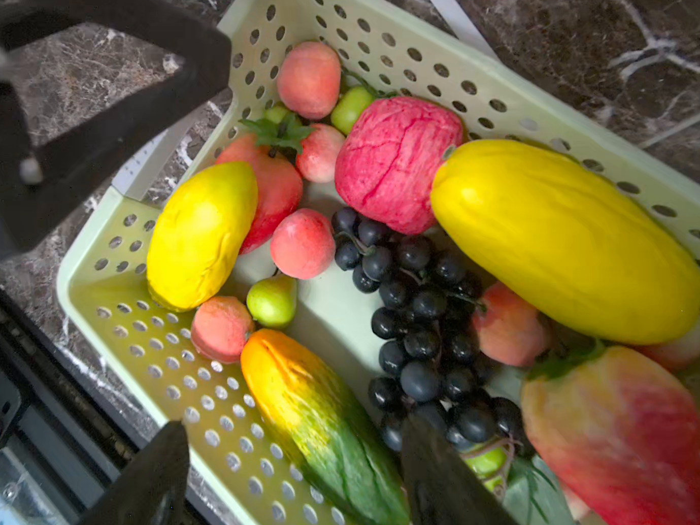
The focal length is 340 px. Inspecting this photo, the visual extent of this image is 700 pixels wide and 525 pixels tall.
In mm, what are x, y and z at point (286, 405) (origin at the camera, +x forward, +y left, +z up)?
(184, 35, -72)

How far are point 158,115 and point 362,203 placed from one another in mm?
108

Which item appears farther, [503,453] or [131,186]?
[503,453]

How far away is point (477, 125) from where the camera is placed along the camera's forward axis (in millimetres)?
182

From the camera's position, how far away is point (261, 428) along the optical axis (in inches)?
7.85

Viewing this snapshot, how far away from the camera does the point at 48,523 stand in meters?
0.239

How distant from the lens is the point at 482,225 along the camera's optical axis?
0.142 metres

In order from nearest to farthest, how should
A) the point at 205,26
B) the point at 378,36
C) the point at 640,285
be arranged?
the point at 205,26, the point at 640,285, the point at 378,36

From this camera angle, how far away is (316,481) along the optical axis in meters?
0.186

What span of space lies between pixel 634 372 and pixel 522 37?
0.628 ft

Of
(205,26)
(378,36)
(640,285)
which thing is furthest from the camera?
(378,36)

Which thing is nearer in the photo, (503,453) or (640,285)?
(640,285)

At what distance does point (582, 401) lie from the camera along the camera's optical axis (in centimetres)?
15.4

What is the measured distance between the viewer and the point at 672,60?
0.226m

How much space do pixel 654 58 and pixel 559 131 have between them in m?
0.133

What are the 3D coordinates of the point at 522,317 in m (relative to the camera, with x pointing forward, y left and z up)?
(0.184, -0.082, -0.025)

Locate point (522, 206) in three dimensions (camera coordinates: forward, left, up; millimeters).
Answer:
(136, -62, 20)

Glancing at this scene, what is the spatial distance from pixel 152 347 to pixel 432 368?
153 millimetres

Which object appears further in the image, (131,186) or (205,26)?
(131,186)

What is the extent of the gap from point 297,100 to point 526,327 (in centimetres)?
16.9

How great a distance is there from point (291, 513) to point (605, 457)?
5.27 inches

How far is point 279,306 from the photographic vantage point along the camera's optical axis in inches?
8.09

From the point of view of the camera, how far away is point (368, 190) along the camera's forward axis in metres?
0.173
